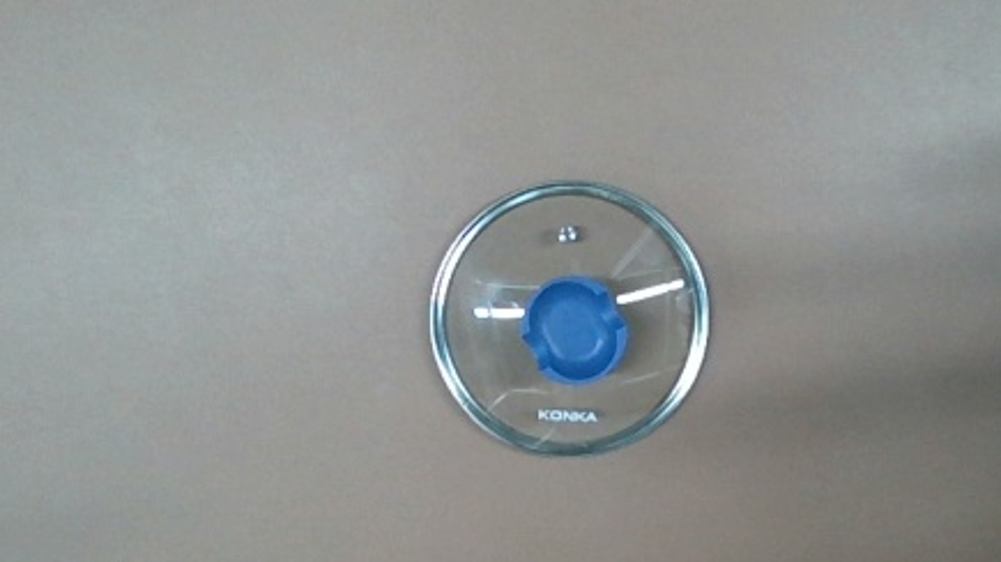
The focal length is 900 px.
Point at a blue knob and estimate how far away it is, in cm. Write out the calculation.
Pixel: (576, 335)
Edges: (549, 281), (598, 378)
Apparent span = √((598 − 549)² + (378 − 281)²) = 109 px
True span ≈ 6.1 cm
Distance = focal length × true span / apparent span = 900 × 6.1 / 109 = 50.4 cm
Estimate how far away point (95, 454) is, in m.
0.552
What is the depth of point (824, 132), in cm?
56.0
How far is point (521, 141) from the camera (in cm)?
54.7
